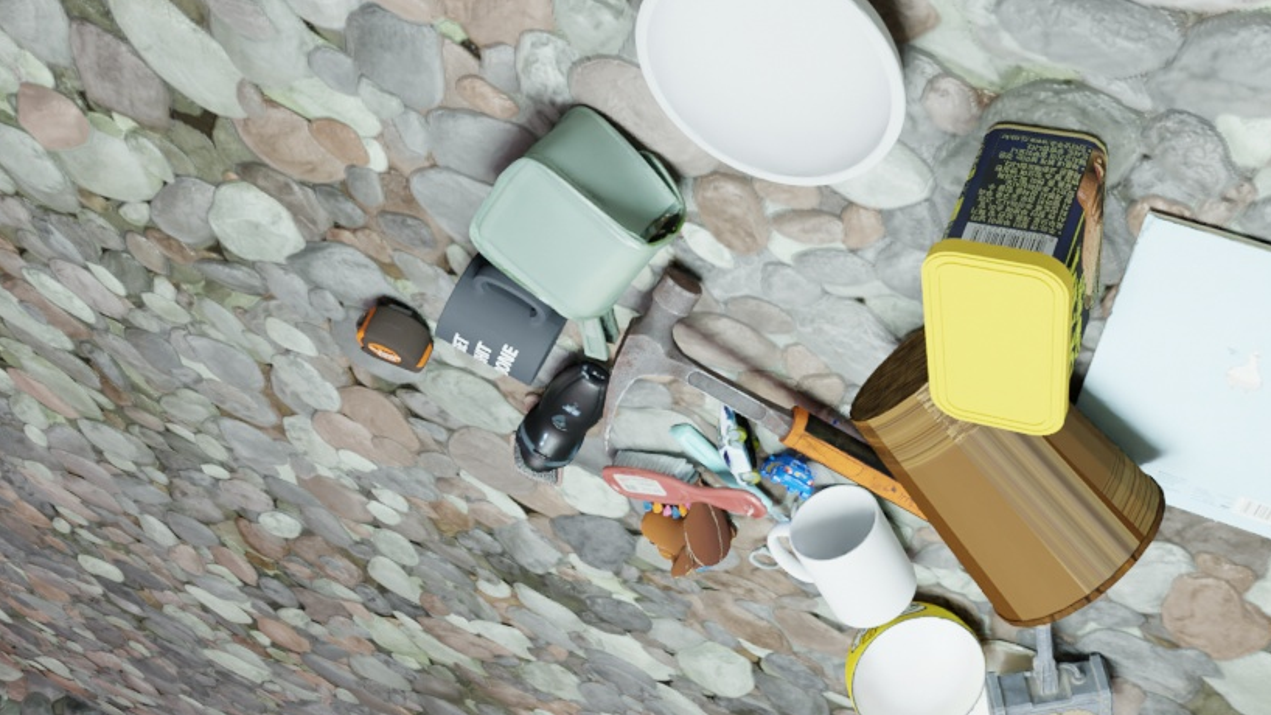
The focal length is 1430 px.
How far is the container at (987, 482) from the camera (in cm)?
89.4
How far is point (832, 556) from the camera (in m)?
1.088
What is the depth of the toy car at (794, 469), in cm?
108.3
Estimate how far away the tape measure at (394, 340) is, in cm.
115.0
